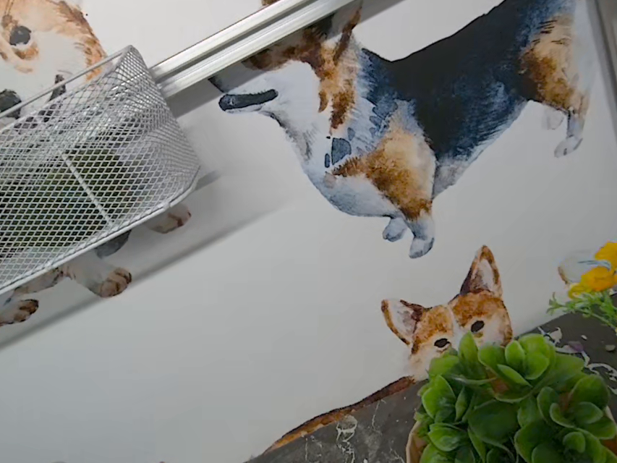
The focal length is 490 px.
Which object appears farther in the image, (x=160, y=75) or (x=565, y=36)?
(x=565, y=36)

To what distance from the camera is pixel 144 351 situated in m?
0.59

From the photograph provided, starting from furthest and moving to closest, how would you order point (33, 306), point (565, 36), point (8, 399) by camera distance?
1. point (8, 399)
2. point (33, 306)
3. point (565, 36)

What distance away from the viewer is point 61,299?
56.9 centimetres

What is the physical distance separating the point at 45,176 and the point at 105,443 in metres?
0.39

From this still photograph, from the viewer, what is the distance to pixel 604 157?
0.53 m

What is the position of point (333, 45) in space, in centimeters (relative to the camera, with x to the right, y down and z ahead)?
(2.5, -17.5, 48.3)

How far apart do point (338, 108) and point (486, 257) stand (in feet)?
0.79

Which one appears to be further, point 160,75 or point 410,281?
point 410,281

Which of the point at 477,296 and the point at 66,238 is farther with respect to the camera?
the point at 477,296

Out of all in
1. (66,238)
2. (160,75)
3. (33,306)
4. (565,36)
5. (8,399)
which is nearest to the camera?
(66,238)

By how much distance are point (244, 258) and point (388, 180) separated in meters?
0.18

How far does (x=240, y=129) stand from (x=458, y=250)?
11.04 inches

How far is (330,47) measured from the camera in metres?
0.48

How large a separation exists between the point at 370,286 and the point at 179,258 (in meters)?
0.22

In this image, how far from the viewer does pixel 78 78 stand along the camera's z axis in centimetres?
48.3

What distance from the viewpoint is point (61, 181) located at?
38.5cm

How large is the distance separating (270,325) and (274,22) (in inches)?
12.58

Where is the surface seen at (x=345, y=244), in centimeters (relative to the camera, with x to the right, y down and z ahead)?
(4.3, 1.2, 55.7)

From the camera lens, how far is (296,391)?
0.62 meters

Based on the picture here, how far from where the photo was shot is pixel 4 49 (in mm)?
474

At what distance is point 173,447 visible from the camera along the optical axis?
64.1cm

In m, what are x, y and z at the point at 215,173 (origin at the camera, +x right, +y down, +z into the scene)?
(-0.099, -0.059, 0.525)
